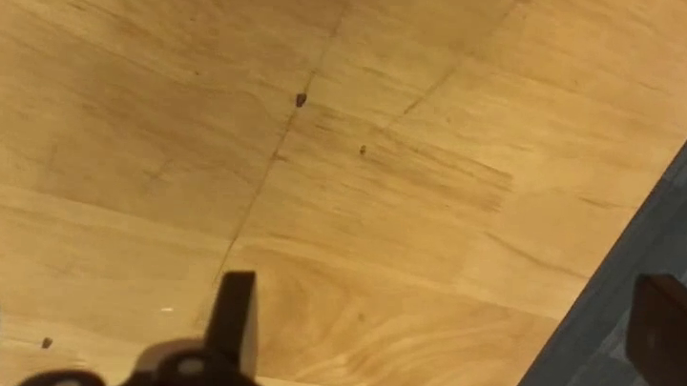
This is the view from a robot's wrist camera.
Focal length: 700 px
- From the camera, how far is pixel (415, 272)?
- Around 38.0 cm
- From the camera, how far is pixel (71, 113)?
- Around 27.4 cm
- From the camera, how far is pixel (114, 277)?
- Around 31.6 cm
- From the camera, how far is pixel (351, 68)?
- Around 30.9 cm
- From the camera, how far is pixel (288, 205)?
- Around 33.1 cm
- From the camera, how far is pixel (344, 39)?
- Around 30.1 cm
